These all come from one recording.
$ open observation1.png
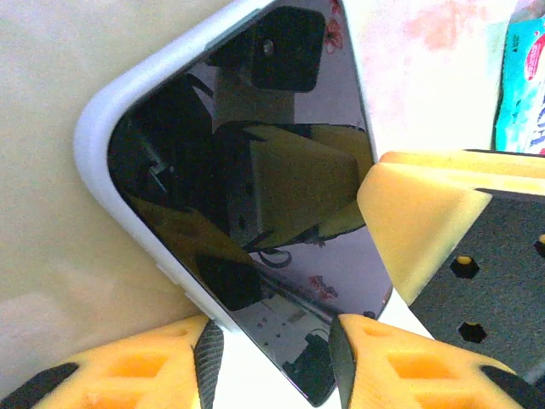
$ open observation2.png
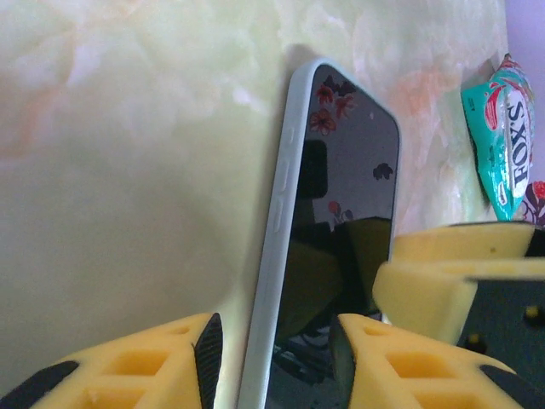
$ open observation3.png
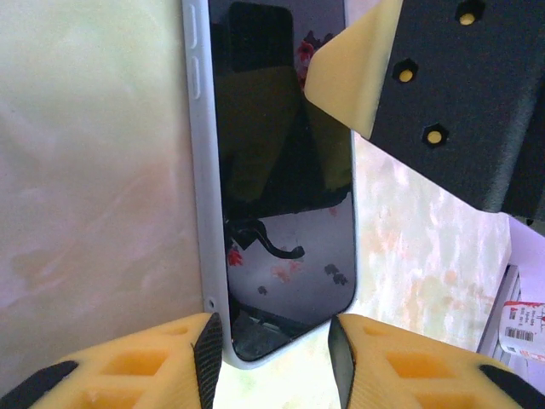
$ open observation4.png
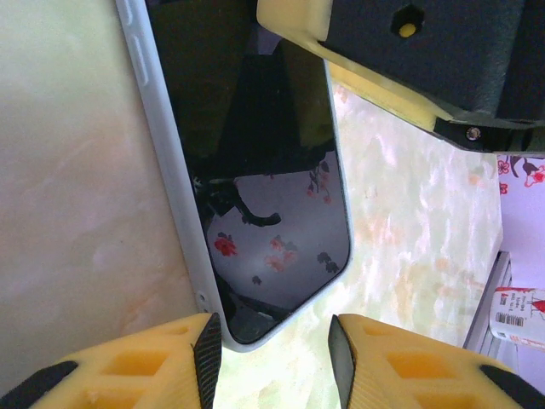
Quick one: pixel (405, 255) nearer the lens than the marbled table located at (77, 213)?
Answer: no
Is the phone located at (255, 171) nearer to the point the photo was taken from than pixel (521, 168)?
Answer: yes
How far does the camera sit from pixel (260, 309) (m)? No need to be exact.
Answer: 0.11 meters
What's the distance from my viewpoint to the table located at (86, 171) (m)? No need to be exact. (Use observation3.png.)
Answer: 0.08 meters
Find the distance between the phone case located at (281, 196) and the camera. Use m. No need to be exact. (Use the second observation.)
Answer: 0.11 meters
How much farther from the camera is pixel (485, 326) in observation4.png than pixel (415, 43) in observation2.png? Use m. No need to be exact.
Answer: 0.18 meters
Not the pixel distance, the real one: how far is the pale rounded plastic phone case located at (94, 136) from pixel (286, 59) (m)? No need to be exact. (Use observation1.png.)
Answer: 0.05 meters
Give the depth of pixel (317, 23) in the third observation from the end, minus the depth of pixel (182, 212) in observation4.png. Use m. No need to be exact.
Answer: 0.05 meters
